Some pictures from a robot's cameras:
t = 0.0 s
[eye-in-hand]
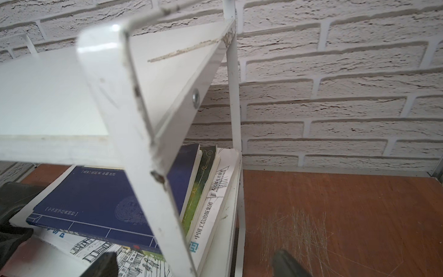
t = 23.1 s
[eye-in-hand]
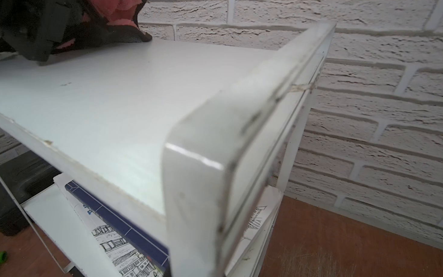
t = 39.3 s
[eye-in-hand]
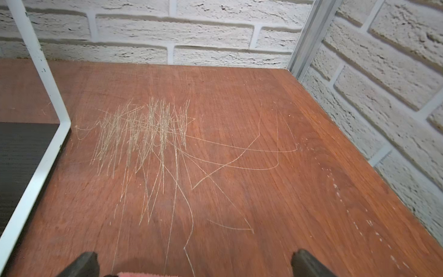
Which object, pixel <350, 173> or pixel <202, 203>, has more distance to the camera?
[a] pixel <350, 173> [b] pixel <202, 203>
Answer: a
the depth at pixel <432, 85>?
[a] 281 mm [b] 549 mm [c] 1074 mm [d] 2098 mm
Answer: a
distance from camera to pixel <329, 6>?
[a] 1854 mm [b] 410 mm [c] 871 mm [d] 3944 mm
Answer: b
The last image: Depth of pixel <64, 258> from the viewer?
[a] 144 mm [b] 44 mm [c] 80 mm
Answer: a
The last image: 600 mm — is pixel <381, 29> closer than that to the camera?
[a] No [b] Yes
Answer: b
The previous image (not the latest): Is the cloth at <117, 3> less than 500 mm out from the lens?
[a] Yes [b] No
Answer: a
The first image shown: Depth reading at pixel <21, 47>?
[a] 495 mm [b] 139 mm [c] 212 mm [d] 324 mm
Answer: a
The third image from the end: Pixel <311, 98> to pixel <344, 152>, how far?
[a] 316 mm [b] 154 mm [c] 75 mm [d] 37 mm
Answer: b
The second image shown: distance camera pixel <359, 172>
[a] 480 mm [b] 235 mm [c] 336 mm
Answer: a
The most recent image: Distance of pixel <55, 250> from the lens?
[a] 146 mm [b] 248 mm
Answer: a
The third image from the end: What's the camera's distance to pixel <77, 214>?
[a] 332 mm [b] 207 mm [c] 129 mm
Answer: b
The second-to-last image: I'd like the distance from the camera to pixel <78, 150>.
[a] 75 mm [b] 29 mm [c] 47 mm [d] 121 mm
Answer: a
